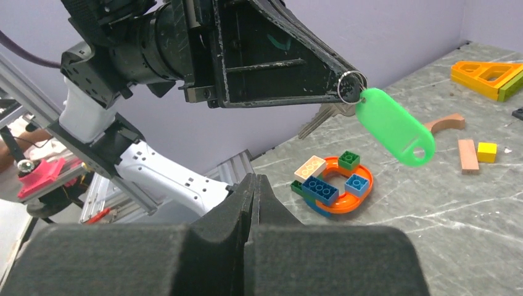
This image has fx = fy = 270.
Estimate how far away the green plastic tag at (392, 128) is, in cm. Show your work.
Real size ~ 2.0 cm
Endpoints: (380, 142), (407, 113)
Apparent size = sqrt((407 - 380)**2 + (142 - 113)**2) = 40 px
Depth = focal length * real size / apparent size = 270 * 2.0 / 40 = 13.5 cm
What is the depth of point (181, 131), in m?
0.681
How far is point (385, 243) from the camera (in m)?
0.032
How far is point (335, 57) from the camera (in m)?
0.151
